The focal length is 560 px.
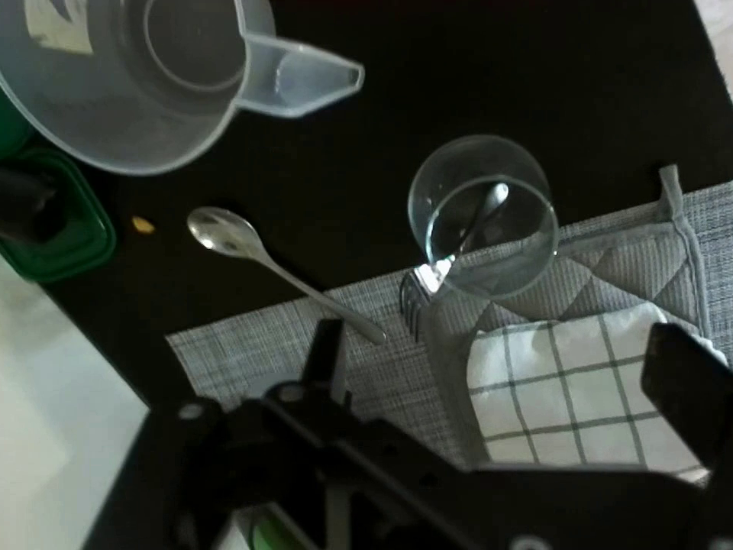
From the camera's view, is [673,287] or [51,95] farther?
[673,287]

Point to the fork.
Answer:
[435,277]

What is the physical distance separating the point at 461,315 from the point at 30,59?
30.7 centimetres

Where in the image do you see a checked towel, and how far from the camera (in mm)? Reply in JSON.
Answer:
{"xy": [566, 390], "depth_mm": 387}

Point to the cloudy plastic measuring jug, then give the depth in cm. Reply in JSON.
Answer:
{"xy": [115, 122], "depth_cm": 32.2}

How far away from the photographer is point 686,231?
1.264 feet

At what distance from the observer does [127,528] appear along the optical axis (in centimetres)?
8.1

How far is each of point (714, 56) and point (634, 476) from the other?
357 mm

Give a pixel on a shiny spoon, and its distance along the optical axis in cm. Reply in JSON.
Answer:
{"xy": [237, 239], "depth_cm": 41.2}

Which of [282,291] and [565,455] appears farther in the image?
[282,291]

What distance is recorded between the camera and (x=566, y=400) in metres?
0.38

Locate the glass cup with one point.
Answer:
(517, 228)

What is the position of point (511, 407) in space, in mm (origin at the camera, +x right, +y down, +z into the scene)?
(104, 95, 398)

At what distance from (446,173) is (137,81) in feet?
0.69

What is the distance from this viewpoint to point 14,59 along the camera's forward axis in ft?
0.91

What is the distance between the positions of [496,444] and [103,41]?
14.75 inches

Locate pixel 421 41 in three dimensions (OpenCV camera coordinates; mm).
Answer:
(35, -151, 361)

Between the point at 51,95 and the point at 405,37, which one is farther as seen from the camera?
the point at 405,37

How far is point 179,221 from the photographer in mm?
421

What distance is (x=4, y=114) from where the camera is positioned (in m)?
0.40

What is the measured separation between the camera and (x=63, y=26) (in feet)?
1.04

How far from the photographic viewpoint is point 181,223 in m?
0.42
